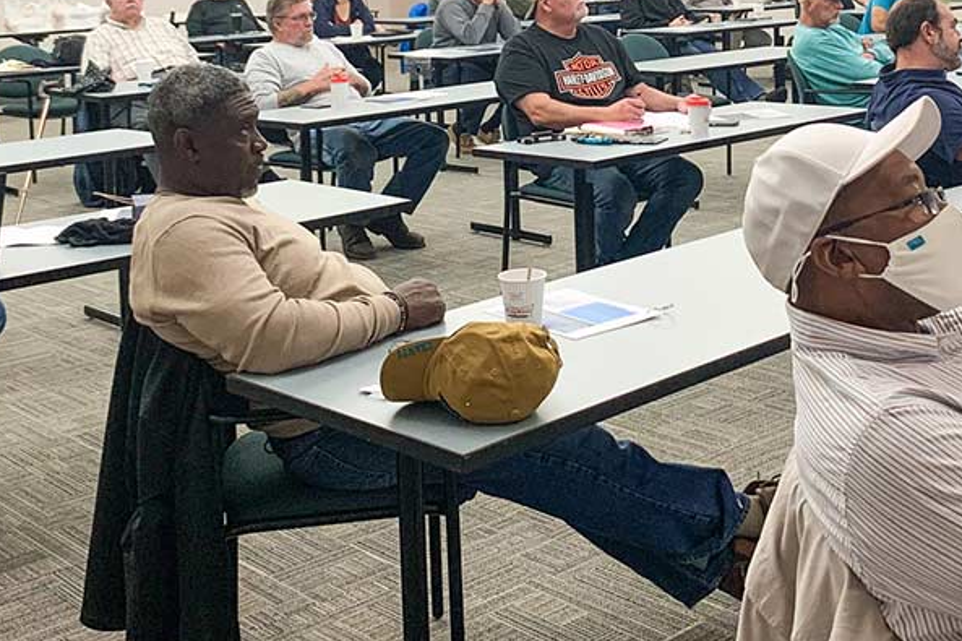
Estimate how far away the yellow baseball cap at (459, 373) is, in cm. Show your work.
Opposite edges: (379, 373), (560, 373)
Real size ≈ 25.1 cm
Apparent size = 560 − 379 = 181 px
Focal length ≈ 1590 px
Distance from the camera = focal length × real size / apparent size = 1590 × 25.1 / 181 = 220.5 cm
